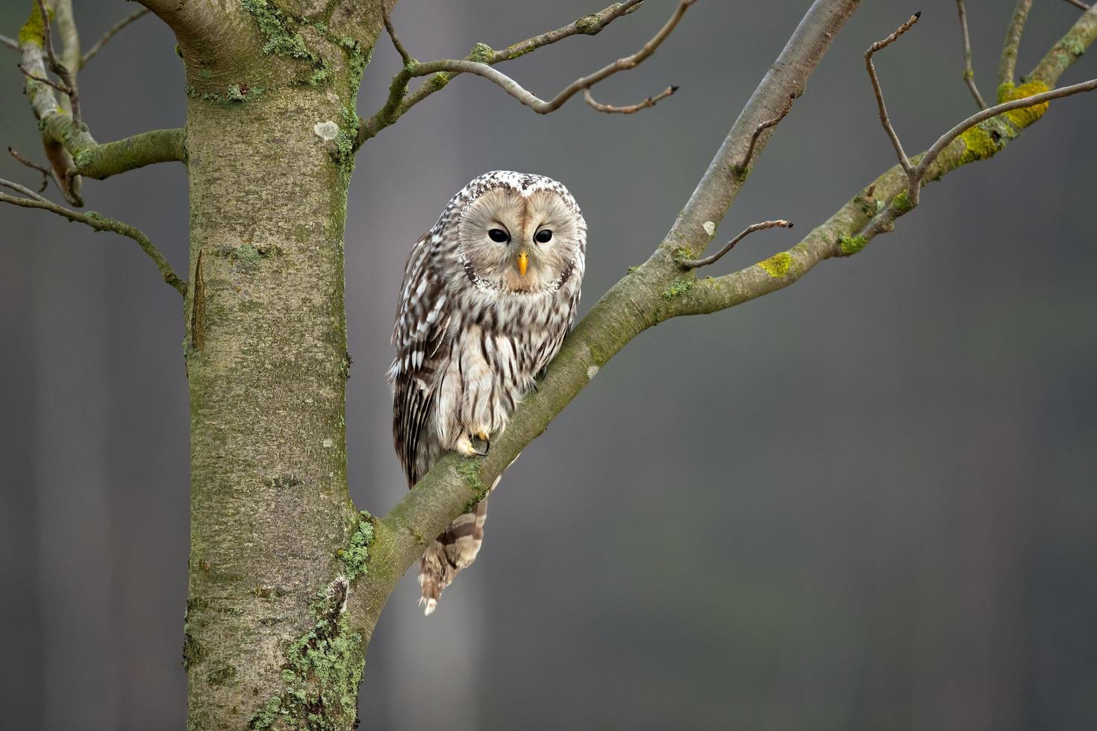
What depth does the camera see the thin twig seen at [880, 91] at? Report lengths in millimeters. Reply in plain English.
From the viewpoint of this photo, the thin twig seen at [880, 91] is 2048 mm away.
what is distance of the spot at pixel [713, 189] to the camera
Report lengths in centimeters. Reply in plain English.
The spot at pixel [713, 189] lies at roughly 228.6 cm from the camera.
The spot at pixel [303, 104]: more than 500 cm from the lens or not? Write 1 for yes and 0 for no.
0
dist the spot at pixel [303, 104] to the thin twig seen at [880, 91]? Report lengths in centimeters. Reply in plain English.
The spot at pixel [303, 104] and the thin twig seen at [880, 91] sit about 73.8 cm from each other.
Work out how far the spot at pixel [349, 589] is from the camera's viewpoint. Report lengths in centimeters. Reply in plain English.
The spot at pixel [349, 589] lies at roughly 200.0 cm from the camera.
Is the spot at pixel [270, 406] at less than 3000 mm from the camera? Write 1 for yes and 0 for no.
1
